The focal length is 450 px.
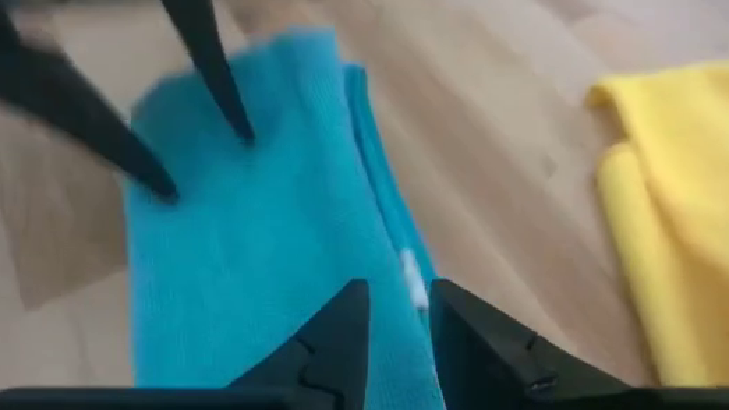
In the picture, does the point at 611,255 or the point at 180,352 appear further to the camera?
the point at 611,255

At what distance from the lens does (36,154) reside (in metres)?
0.201

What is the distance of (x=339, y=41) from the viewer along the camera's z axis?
25.5cm

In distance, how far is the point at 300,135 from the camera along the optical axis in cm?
16.9

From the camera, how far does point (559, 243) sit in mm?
200

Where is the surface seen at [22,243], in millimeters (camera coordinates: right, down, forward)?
(-139, 16, 179)

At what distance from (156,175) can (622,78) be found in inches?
9.29

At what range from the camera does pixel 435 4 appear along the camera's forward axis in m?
0.279

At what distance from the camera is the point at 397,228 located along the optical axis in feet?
0.565

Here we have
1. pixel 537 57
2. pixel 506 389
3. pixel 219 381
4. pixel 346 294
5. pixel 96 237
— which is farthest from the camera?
pixel 537 57

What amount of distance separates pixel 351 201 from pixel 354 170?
0.47 inches

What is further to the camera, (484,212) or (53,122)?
(484,212)

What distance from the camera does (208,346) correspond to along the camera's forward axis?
14.3cm

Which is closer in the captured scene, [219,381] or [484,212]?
[219,381]

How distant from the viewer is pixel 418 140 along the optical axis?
0.224 m

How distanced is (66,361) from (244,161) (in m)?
0.097

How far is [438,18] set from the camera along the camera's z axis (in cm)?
27.2

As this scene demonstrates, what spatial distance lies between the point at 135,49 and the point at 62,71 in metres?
0.109

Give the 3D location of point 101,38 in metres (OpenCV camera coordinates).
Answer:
(-0.141, -0.089, 0.241)

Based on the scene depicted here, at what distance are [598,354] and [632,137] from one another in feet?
0.353

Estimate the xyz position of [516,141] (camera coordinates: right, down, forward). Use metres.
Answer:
(0.076, -0.032, 0.229)

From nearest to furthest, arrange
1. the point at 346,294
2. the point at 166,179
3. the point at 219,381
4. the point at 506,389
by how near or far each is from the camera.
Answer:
the point at 506,389, the point at 346,294, the point at 219,381, the point at 166,179

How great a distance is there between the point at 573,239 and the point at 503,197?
35 mm
